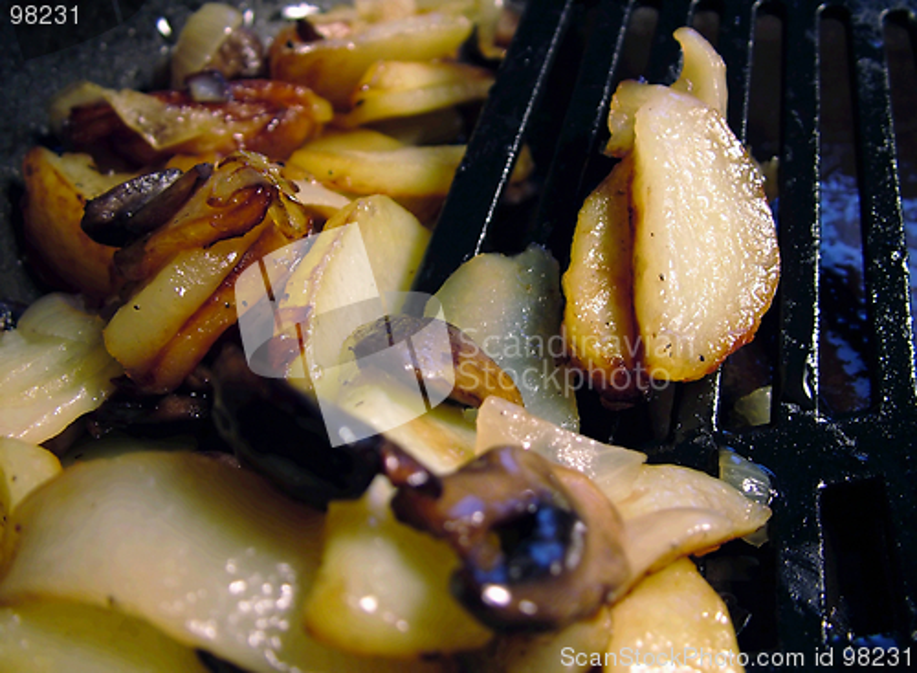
Tell me how wide the sliced mushroom at [523, 540] is.
approx. 2.5cm
Please report the distance between the lens and the sliced mushroom at [523, 540].
approx. 13.9cm
